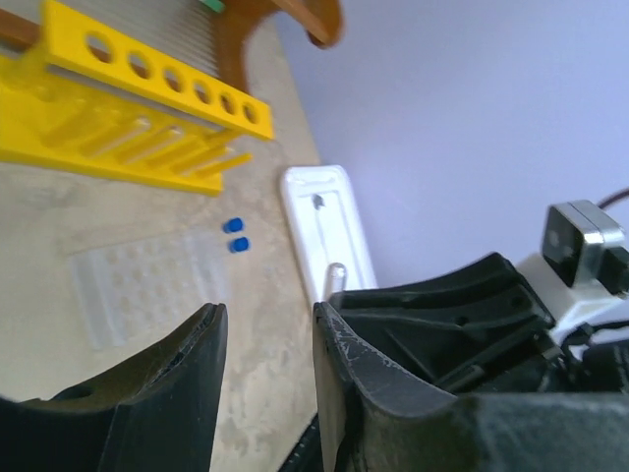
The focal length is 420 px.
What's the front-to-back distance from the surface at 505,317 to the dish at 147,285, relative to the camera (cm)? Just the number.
12.0
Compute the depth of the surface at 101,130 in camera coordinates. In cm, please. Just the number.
32.6
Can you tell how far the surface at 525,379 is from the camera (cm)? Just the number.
26.1
